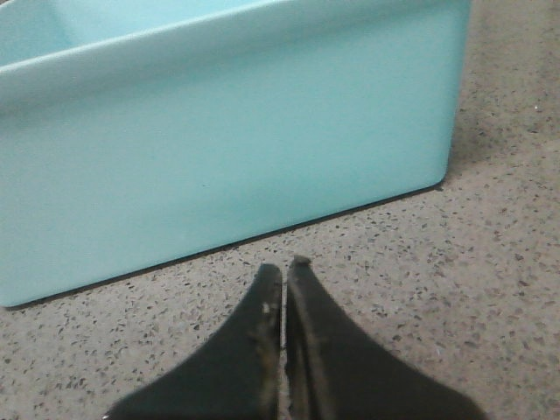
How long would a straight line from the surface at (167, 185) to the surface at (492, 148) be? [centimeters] approx 17.6 centimeters
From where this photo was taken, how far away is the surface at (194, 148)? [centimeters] Depth: 16.6 centimeters.
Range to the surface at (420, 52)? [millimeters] 162 millimeters from the camera.
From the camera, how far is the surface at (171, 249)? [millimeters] About 198 millimeters.
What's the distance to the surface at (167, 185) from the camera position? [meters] I'd say 0.174 meters.
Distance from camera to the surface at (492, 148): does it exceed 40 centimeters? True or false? false
